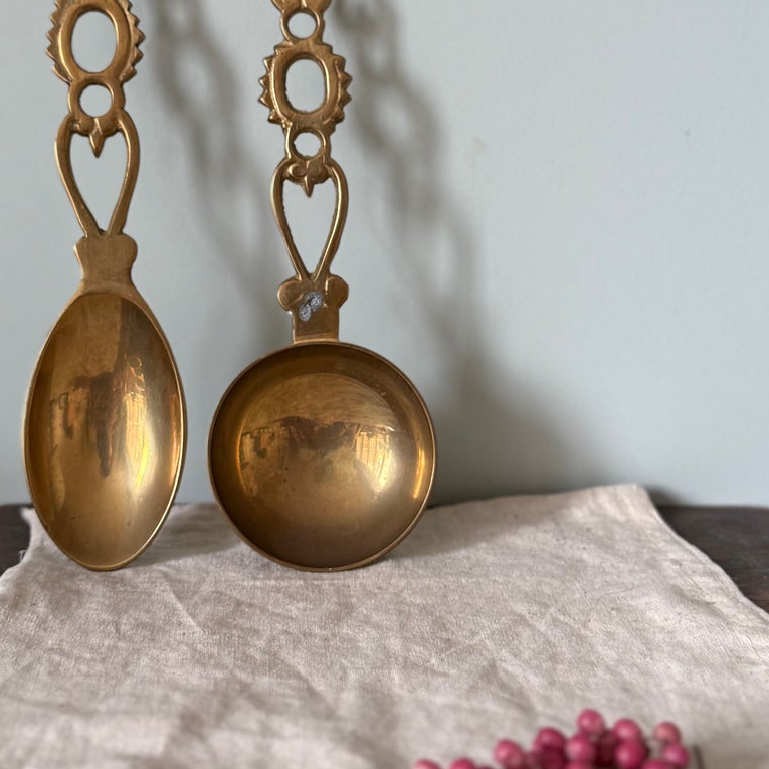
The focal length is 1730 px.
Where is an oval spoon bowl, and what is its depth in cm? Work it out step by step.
Pixel: (103, 429)
Opposite edges: (100, 566), (109, 291)
Size in the image = √((109 - 100)² + (566 - 291)²) = 275 px
True size ≈ 8.6 cm
Distance from the camera = focal length · true size / size in the image = 1730 · 8.6 / 275 = 54.1 cm
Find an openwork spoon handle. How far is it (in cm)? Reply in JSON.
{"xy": [299, 43], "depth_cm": 53.5}
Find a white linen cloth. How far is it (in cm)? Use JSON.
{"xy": [319, 731], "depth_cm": 44.2}
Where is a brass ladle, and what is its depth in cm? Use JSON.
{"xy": [105, 324], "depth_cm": 53.6}
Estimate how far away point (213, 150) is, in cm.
56.0
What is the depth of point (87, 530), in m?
0.532
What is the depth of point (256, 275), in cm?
56.9
